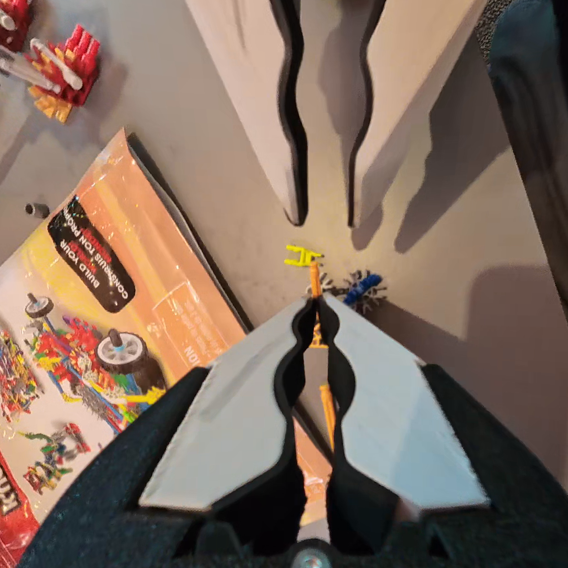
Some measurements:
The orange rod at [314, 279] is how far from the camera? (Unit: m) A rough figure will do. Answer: I'd estimate 0.16 m.
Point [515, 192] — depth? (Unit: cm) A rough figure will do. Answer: 16 cm, roughly.
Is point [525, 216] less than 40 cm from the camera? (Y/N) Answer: Y
